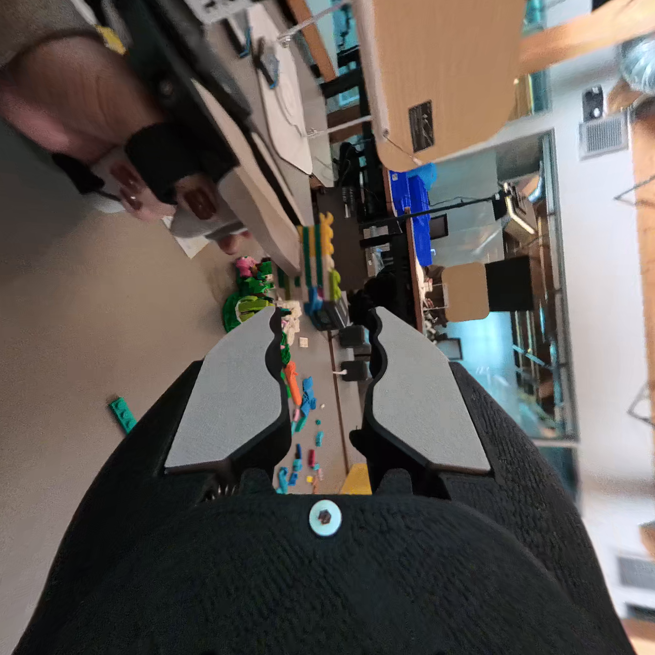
Question: Quick one: depth of the spot at pixel (220,420)?
Answer: 7.2 centimetres.

Question: how far away is the spot at pixel (569,172) from the camera in this shot
Answer: 308.3 centimetres.

Question: Please estimate how far the spot at pixel (569,172) lies from the spot at pixel (373,387).
Answer: 440.3 centimetres.

Question: At what distance from the camera does the spot at pixel (327,427) appear?
Answer: 53.9 centimetres.

